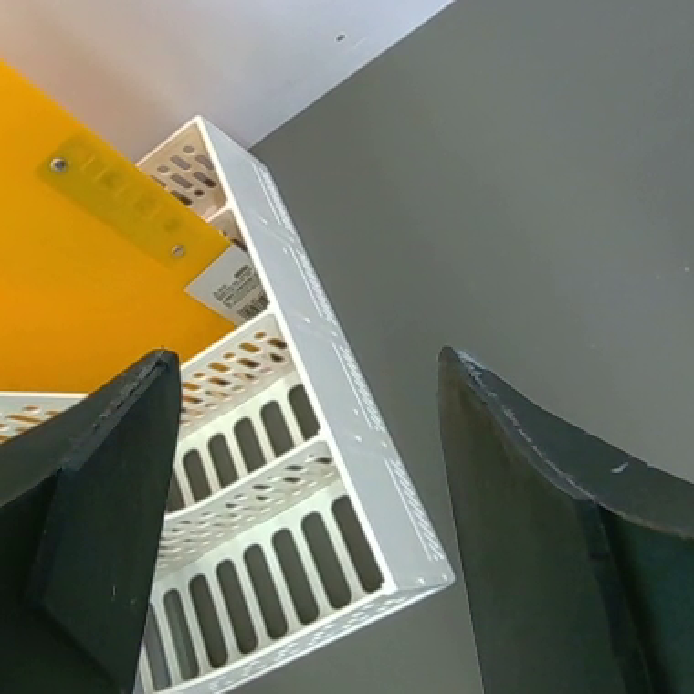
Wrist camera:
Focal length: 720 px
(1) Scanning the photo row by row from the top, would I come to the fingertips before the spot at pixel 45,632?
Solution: Yes.
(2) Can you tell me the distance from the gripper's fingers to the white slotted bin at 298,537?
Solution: 33.5 centimetres in a straight line.
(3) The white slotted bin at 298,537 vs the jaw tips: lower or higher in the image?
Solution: The white slotted bin at 298,537 is lower in the image.
